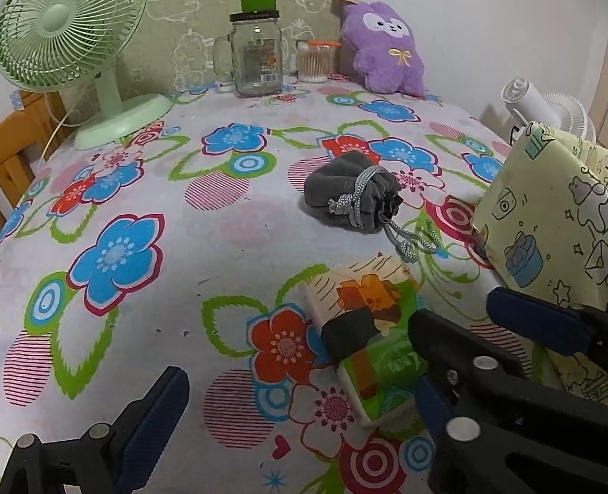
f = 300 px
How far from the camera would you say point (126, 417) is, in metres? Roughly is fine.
About 0.06 m.
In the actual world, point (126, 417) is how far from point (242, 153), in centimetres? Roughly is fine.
About 25 cm.
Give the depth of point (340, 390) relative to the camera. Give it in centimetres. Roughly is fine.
About 12 cm.
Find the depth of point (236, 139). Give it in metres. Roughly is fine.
About 0.30 m.
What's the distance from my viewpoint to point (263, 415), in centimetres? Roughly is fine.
About 11 cm.
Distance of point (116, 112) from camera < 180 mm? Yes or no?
No.
